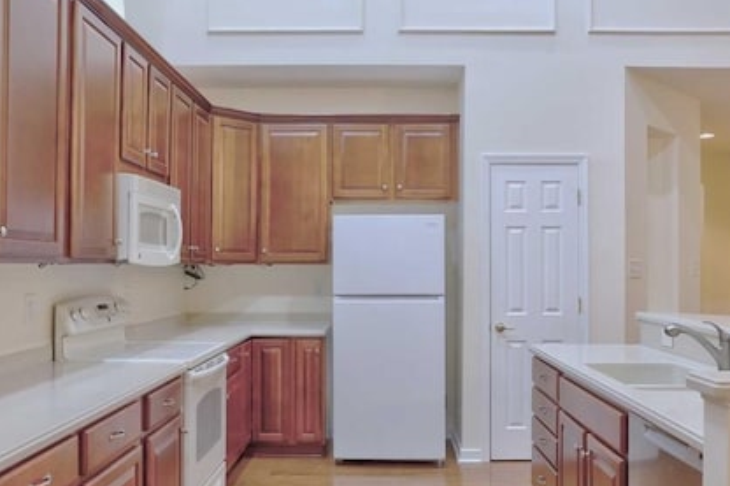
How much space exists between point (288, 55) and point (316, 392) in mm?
2365

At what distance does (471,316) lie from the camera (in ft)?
12.3

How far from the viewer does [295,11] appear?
4007 mm

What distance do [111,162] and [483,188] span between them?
2.27m

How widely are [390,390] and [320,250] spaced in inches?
45.6

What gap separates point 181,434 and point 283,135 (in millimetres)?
2344

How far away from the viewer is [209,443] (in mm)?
2887

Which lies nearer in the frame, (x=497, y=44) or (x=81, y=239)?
(x=81, y=239)

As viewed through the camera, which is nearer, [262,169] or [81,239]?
[81,239]

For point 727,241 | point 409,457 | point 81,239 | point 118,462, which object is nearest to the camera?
point 118,462

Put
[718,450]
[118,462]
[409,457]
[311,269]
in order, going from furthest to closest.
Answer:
[311,269]
[409,457]
[118,462]
[718,450]

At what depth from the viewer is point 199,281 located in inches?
175

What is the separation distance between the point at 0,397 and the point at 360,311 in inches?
84.5

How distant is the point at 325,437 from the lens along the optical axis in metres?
3.87

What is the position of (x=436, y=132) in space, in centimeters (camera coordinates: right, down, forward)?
(54, -82, 411)

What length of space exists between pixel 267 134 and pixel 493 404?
255 centimetres

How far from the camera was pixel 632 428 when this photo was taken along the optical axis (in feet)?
5.57

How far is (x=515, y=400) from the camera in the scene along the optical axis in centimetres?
367

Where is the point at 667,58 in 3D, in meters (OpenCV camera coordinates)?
(2.13, -1.29, 3.74)

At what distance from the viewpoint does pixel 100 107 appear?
2.46 m

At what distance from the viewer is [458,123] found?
4.07 meters

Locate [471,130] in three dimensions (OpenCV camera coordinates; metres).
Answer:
(0.75, -0.78, 3.81)
